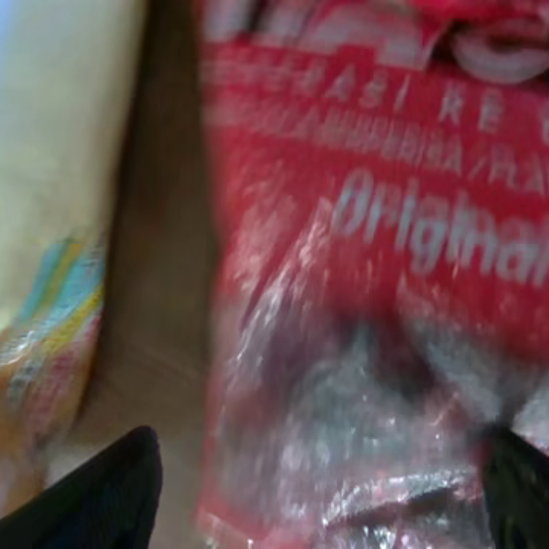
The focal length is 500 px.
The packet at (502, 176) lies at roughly 7.5 centimeters from the camera.
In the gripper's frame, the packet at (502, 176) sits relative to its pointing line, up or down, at 5.3 centimeters up.
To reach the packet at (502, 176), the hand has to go right.
